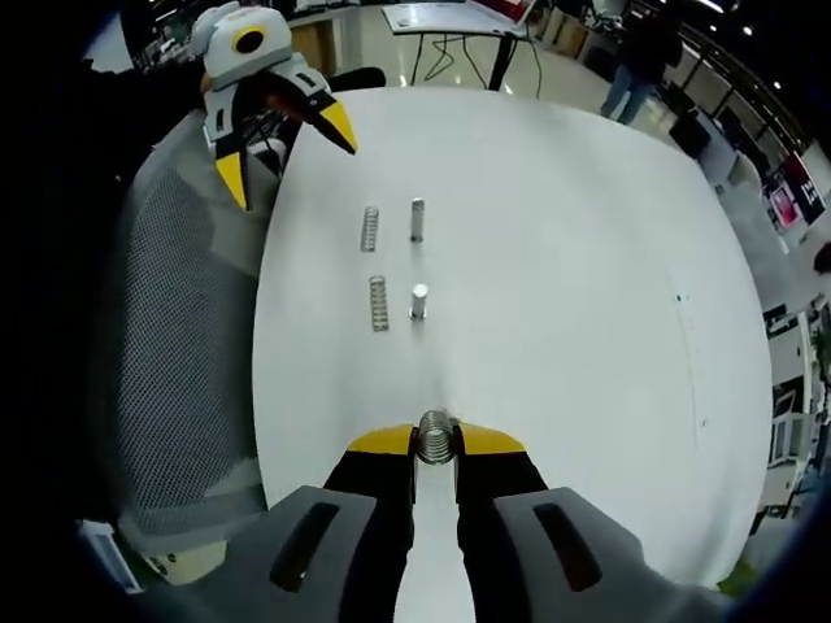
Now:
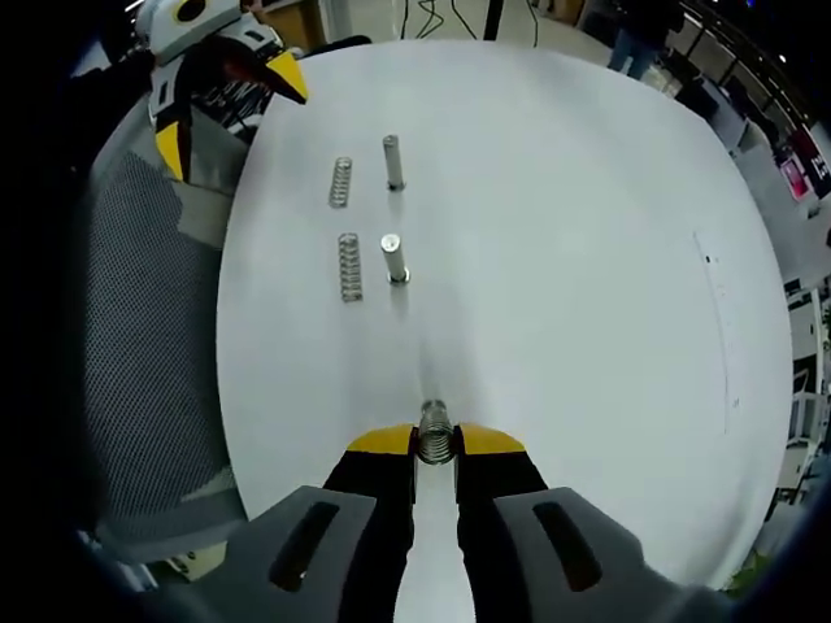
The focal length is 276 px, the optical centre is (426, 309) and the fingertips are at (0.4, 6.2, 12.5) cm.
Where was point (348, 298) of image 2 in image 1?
[378, 328]
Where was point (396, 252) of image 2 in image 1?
[423, 297]
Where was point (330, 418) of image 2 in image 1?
[356, 422]
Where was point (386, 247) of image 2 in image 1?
[416, 293]
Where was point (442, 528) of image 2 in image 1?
[442, 528]
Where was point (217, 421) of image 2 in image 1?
[249, 420]
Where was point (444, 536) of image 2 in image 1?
[444, 536]
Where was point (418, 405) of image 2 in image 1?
[430, 413]
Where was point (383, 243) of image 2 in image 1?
[415, 290]
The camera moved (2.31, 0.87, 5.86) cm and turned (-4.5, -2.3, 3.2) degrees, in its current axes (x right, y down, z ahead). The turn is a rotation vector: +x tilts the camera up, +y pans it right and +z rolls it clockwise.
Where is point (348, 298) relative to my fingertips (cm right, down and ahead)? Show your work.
Same point in image 1: (378, 328)
Lens distortion: small
With the camera's turn undone = (378, 328) rotated by (4.5, 2.3, -3.2) degrees = (390, 309)
Shift in x = 390 - 348 = 42 px
Pixels from centre = 390 - 426 = -36 px
Depth = (focal length × move right - pixels from centre × move ahead) / shift = (276 × 2.31 - (-36) × 5.86) / 42 = (637.56 - (-210.96)) / 42 = 848.52 / 42 = 20.2 cm
Right of the camera = (x - centre x) × depth / focal length = (348 - 426) × 20.2 / 276 = -5.7 cm
Down from the camera = (y - centre y) × depth / focal length = (298 - 309) × 20.2 / 276 = -0.8 cm
From the fingertips = (right, down, depth) - fingertips = (-5.7, -0.8, 20.2) - (0.4, 6.2, 12.5) = (-6.1, -7.0, 7.7) cm
Between the fingers? no
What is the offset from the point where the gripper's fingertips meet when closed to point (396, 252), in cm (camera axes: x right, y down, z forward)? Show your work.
Same point in image 1: (423, 297)
Lens distortion: small
With the camera's turn undone = (423, 297) rotated by (4.5, 2.3, -3.2) degrees = (433, 275)
Shift in x = 433 - 396 = 37 px
Pixels from centre = 433 - 426 = 7 px
Depth = (focal length × move right - pixels from centre × move ahead) / shift = (276 × 2.31 - 7 × 5.86) / 37 = (637.56 - 41.02) / 37 = 596.54 / 37 = 16.1 cm
Right of the camera = (x - centre x) × depth / focal length = (396 - 426) × 16.1 / 276 = -1.8 cm
Down from the camera = (y - centre y) × depth / focal length = (252 - 309) × 16.1 / 276 = -3.3 cm
From the fingertips = (right, down, depth) - fingertips = (-1.8, -3.3, 16.1) - (0.4, 6.2, 12.5) = (-2.2, -9.5, 3.6) cm
Between the fingers? no
